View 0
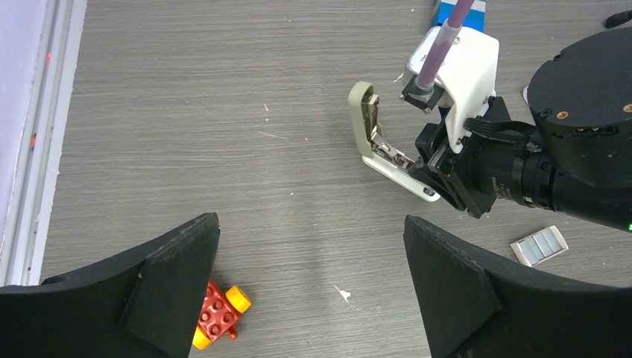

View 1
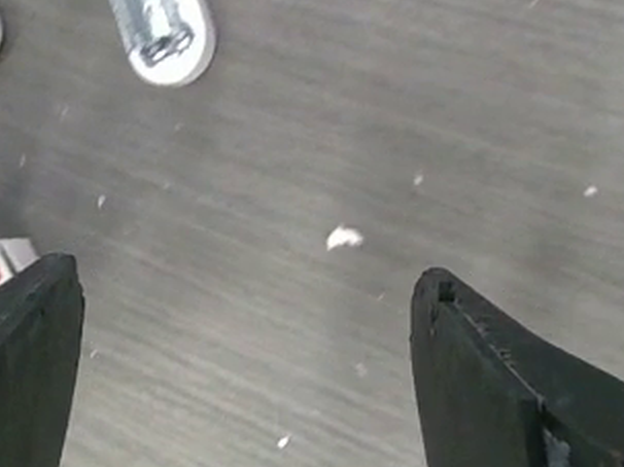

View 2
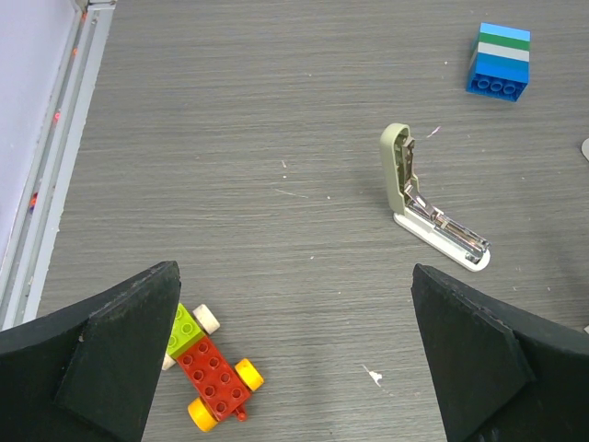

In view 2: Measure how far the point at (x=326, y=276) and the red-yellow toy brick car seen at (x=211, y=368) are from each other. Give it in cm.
Just about 13.8cm.
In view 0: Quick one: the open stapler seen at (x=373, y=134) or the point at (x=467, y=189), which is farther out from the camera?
The farther one is the open stapler seen at (x=373, y=134).
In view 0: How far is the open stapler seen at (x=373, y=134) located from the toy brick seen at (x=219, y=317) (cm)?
Close to 24.3cm.
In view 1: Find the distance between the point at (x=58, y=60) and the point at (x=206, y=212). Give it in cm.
My estimate is 7.5cm.
